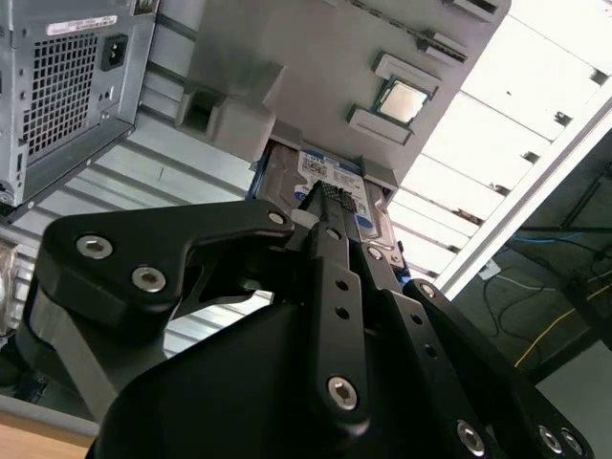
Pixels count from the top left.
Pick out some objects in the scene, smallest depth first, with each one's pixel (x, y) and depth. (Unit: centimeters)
- metal power supply: [72, 72]; 24.3 cm
- hard drive: [286, 175]; 27.2 cm

